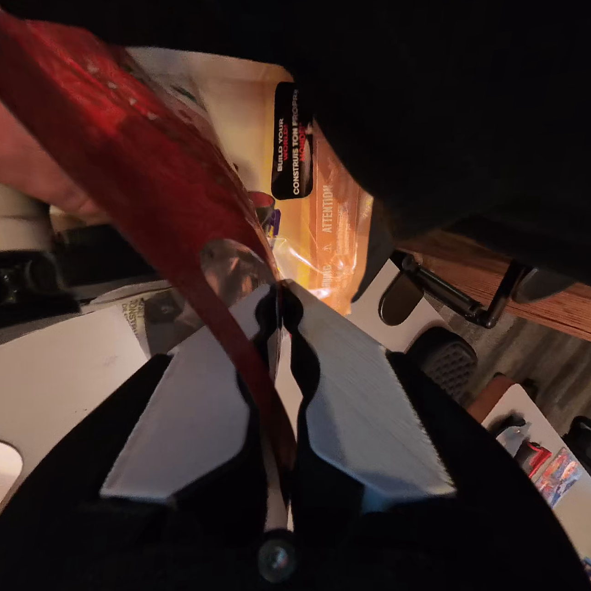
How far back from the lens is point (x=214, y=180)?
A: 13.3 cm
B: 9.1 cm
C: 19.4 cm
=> A
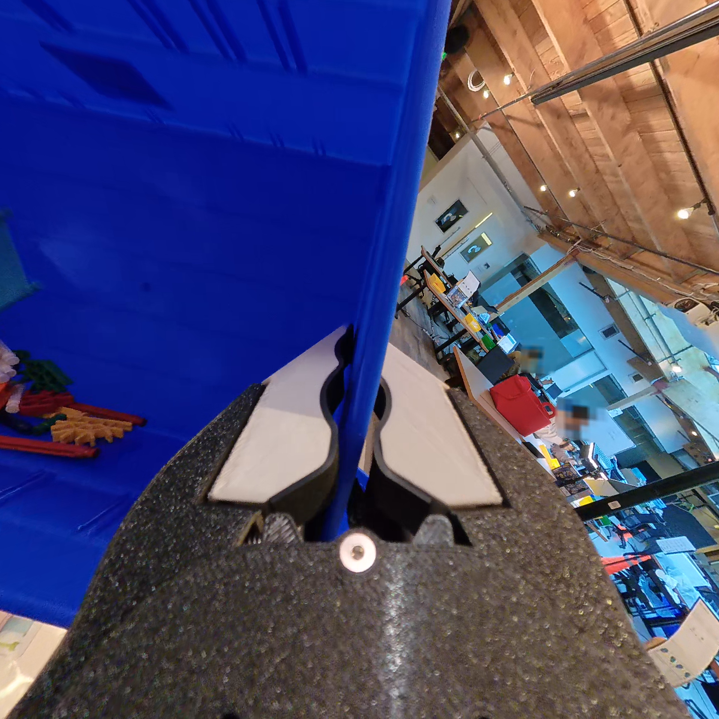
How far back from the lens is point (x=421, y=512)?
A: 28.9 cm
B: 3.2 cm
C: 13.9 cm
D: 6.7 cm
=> D
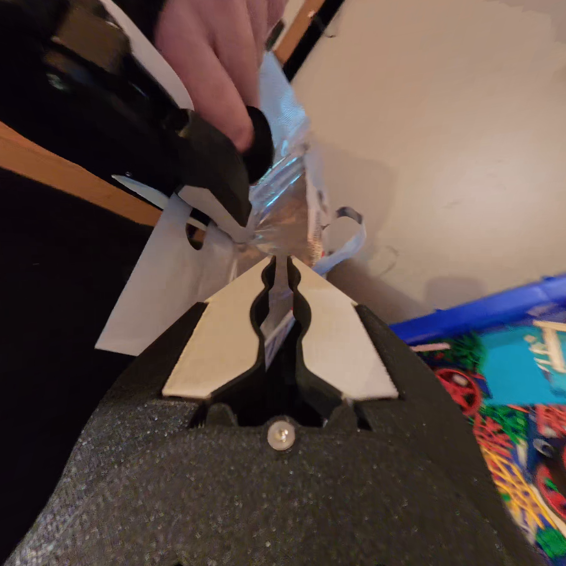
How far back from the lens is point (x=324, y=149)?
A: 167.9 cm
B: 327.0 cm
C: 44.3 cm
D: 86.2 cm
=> C
